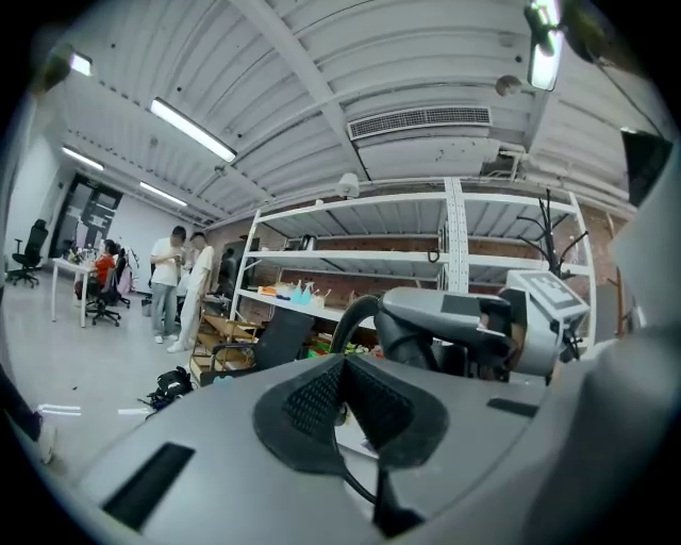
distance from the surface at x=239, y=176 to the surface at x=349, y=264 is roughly 2.63 m
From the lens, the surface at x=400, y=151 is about 1.31 m away.
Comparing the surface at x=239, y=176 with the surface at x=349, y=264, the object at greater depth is the surface at x=239, y=176.
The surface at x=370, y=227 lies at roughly 1.60 m from the camera.
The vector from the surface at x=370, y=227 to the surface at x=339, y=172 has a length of 1.23 m.
